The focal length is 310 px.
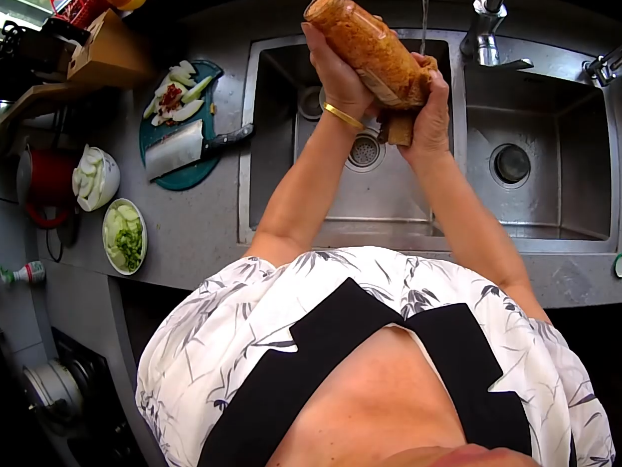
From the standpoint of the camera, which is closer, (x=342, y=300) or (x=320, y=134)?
(x=342, y=300)

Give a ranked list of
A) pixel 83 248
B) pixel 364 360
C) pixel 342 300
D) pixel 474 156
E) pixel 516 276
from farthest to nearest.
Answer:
pixel 83 248 → pixel 474 156 → pixel 516 276 → pixel 342 300 → pixel 364 360

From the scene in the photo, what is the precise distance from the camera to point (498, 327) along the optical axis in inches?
8.24

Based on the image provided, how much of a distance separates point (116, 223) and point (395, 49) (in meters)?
0.656

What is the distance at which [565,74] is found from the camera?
38.6cm

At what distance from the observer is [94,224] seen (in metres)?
0.691

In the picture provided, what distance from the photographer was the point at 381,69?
0.916 ft

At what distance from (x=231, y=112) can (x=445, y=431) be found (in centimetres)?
60.4

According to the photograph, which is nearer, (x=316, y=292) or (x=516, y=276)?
(x=316, y=292)

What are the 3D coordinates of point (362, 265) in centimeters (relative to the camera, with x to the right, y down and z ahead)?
(4.9, 3.1, 29.2)

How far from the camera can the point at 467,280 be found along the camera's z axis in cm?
26.9

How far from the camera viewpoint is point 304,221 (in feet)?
1.256

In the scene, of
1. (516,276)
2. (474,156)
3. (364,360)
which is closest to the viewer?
(364,360)

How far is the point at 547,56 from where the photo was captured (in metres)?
0.394

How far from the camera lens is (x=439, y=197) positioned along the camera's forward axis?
0.348 metres

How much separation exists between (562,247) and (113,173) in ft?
3.169

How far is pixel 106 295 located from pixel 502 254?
92.1 centimetres

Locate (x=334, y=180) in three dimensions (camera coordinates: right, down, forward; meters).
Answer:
(0.027, -0.063, 0.369)

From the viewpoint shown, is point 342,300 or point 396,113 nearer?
point 342,300

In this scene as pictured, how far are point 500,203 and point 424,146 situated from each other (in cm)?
44.9

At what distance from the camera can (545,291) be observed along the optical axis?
0.433 meters

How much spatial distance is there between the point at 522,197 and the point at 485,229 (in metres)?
0.435

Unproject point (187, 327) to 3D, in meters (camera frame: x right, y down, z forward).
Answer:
(-0.096, 0.070, 0.214)
